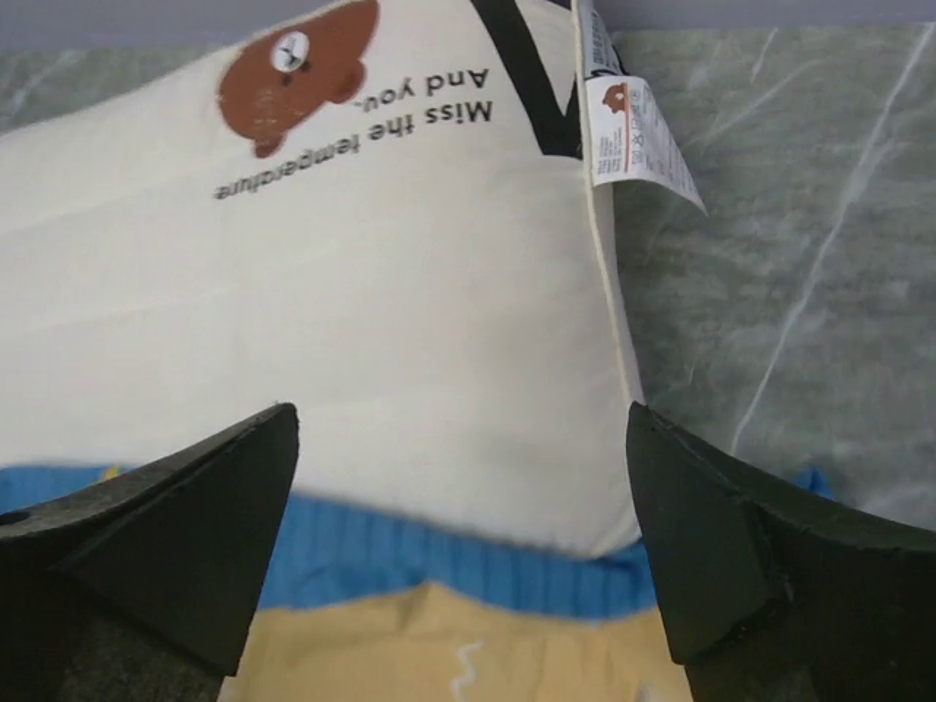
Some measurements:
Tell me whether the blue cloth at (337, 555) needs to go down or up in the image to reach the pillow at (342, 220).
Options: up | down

up

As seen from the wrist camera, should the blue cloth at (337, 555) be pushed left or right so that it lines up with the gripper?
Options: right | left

right

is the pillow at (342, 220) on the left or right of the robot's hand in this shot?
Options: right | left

left

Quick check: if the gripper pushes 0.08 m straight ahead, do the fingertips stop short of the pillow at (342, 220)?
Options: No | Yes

Yes

